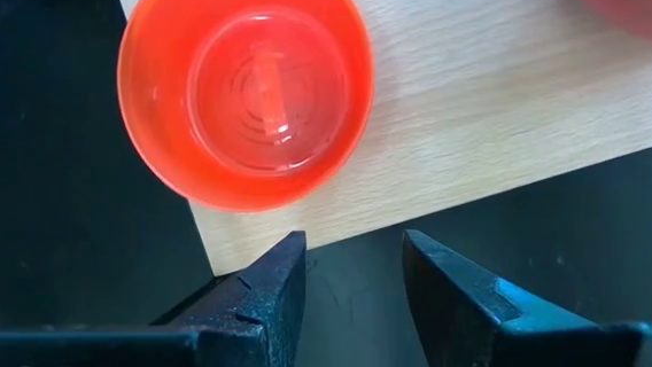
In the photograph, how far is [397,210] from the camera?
214mm

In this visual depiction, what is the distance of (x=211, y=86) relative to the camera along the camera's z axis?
20.5 centimetres

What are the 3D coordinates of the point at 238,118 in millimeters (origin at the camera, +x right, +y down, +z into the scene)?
(-49, -36, 210)

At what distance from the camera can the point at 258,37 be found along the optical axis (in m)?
0.202

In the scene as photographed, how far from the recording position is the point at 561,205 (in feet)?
0.796

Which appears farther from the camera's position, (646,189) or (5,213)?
(5,213)

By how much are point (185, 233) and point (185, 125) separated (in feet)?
0.357

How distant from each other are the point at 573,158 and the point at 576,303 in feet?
0.359

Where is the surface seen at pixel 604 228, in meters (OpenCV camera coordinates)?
(0.181, 0.030, 0.240)

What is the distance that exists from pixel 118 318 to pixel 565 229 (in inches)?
13.08

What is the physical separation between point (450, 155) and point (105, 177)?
9.92 inches

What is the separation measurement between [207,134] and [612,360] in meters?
0.196

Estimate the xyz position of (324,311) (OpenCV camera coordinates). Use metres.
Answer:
(-0.001, 0.093, 0.269)

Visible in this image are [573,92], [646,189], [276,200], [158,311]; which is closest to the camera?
[276,200]

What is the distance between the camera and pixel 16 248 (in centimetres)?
29.9

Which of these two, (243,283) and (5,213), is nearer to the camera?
(243,283)

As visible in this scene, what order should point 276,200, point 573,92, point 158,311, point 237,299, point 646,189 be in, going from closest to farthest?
point 237,299 < point 276,200 < point 573,92 < point 646,189 < point 158,311

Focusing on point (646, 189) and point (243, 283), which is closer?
point (243, 283)

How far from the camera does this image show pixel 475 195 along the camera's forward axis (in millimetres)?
207

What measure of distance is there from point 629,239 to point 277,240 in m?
0.226

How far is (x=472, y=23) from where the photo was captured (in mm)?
201

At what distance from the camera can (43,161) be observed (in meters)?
0.292

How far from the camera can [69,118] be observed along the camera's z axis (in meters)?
0.287
